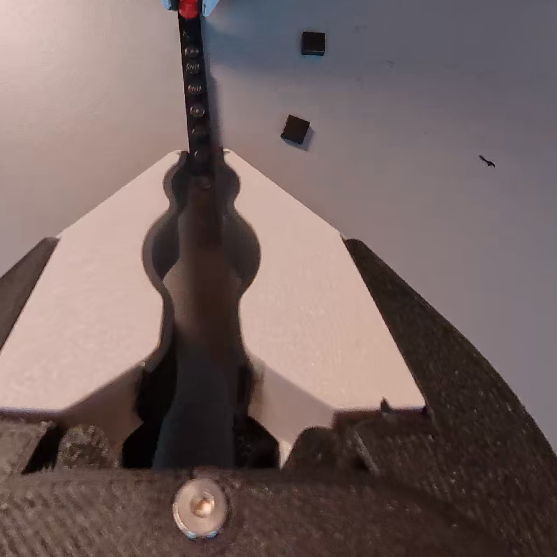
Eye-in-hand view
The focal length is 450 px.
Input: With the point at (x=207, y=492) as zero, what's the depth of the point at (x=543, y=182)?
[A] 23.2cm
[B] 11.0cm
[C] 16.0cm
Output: [B]
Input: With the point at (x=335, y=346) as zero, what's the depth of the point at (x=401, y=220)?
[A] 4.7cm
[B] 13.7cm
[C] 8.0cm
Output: [C]
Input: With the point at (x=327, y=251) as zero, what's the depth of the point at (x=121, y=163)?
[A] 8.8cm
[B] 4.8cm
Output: [B]
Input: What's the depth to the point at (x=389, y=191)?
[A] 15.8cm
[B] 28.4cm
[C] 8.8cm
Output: [A]
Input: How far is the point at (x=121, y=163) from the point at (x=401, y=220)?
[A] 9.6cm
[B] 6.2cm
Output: [A]
